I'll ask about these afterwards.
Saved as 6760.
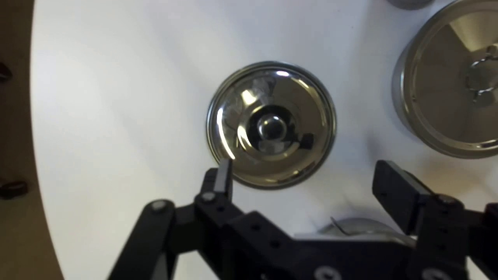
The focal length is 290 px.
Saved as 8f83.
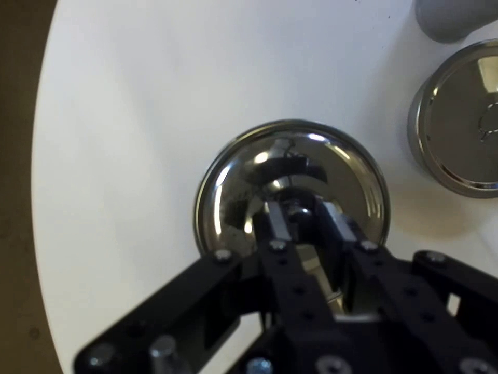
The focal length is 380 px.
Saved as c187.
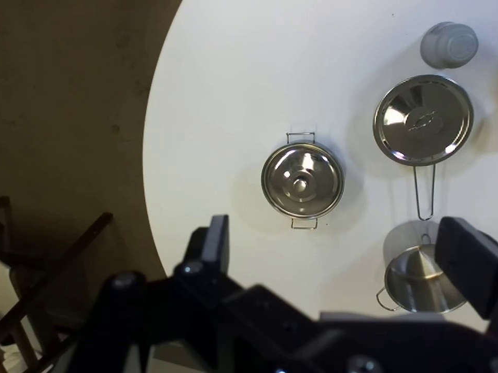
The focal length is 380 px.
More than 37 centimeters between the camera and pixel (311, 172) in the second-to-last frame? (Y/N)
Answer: N
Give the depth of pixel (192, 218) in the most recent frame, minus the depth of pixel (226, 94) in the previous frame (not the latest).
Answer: 29.3 centimeters
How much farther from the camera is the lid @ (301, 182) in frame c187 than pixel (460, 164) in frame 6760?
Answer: 23.9 centimeters
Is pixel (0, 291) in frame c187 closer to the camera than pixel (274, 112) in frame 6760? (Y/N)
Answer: N
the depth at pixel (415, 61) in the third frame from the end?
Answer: 17.1 centimeters
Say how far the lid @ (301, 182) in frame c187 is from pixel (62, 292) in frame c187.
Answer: 190.5 centimeters
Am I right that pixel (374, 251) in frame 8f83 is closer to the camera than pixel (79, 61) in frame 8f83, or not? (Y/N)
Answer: Y
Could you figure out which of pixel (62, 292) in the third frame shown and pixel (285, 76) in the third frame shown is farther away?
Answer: pixel (62, 292) in the third frame shown
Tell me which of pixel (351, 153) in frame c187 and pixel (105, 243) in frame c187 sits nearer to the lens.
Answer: pixel (351, 153) in frame c187
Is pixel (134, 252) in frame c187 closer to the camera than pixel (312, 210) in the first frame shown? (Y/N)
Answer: N
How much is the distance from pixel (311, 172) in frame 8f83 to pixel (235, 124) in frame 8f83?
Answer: 10.3 centimeters
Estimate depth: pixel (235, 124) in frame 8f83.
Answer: 27.0 centimeters
